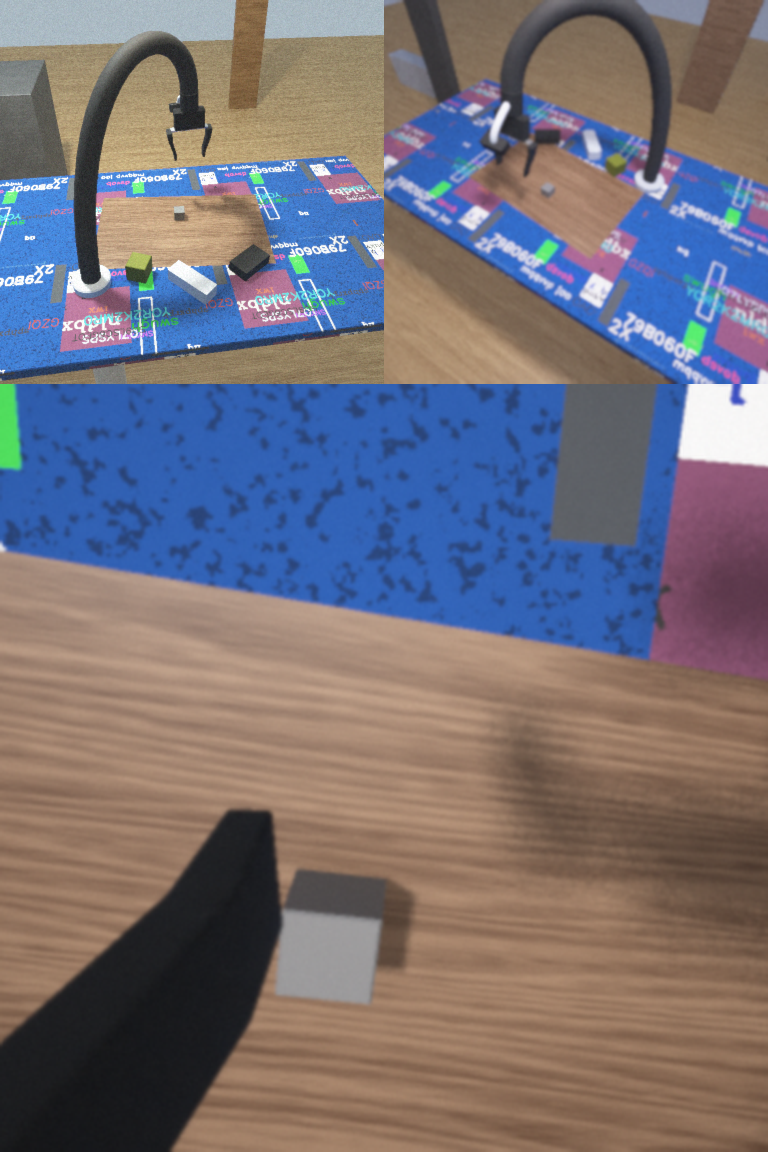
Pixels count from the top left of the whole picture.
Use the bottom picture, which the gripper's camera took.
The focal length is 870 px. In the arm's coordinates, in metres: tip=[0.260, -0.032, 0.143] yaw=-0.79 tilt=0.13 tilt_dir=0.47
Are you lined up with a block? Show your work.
Block: at (329, 938)
Spot straight below the gripper: (480, 664)
Error right in the picture ≈ -0.046 m
Error up in the picture ≈ -0.077 m
Picture right, in the arm's axes = (cos(yaw), sin(yaw)) = (cos(-0.79), sin(-0.79)) = (0.704, -0.710)
Picture up, in the arm's axes = (-sin(yaw), cos(yaw)) = (0.710, 0.704)
Move = error right * picture right + error up * picture up = -0.046 * (0.704, -0.710) + (-0.077) * (0.710, 0.704) = (-0.087, -0.022) m
Target = tip + move = (0.260, -0.032) + (-0.087, -0.022) = (0.173, -0.054) m
Length of the move = sqrt((-0.087)^2 + (-0.022)^2) = 0.090 m
Lined up (within 0.02 m)? 0.090 >= 0.02, so no
